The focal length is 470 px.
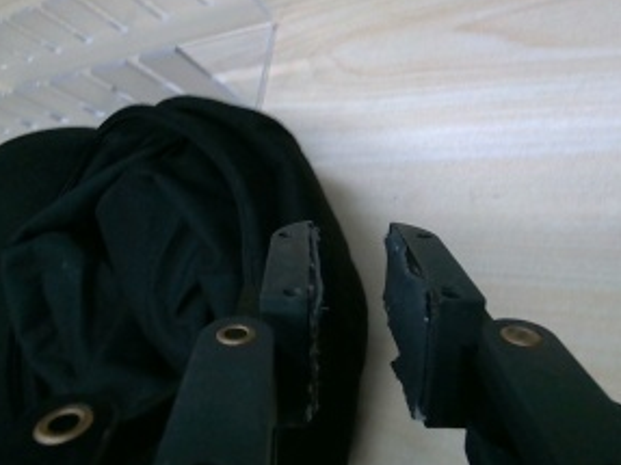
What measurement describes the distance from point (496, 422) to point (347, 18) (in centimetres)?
25.3

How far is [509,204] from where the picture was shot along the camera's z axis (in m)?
0.201

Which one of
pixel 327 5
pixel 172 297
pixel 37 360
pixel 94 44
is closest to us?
pixel 172 297

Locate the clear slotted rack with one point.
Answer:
(109, 46)

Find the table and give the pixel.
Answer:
(555,111)

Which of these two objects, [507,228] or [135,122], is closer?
[507,228]

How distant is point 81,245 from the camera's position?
26.4cm

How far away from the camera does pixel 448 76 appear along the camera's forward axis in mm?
230

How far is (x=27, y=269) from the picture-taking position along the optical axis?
262mm

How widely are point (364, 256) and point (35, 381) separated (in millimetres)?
195

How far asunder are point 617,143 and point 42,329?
11.51 inches

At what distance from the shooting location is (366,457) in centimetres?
20.0

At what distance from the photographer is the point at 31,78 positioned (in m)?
0.417

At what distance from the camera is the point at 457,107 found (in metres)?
0.224

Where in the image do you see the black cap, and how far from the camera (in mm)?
(122, 297), 246 mm

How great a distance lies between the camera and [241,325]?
0.243 feet

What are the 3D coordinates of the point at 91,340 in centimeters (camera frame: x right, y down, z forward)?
(-11.4, 5.7, 24.5)

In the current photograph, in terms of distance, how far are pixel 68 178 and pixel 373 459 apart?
23.2cm

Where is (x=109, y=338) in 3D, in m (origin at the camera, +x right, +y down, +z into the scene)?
(-0.100, 0.052, 0.232)

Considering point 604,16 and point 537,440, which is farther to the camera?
point 604,16
